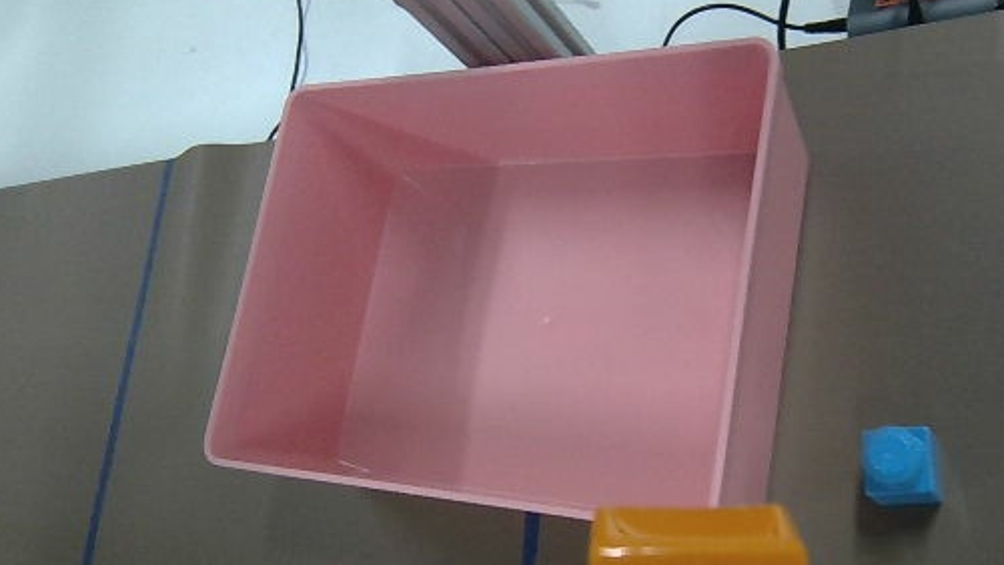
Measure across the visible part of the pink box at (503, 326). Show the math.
True size ~ 26.0 cm
Edges: (482, 500), (537, 63)
Size in the image = sqrt((537 - 482)**2 + (500 - 63)**2) = 440 px
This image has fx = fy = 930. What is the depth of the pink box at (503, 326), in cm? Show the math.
Depth = focal length * true size / size in the image = 930 * 26.0 / 440 = 55.0 cm
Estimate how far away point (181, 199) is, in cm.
77.8
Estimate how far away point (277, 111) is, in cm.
91.9
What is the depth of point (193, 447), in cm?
70.1
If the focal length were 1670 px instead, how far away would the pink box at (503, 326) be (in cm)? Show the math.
Depth = focal length * true size / size in the image = 1670 * 26.0 / 440 = 98.7 cm
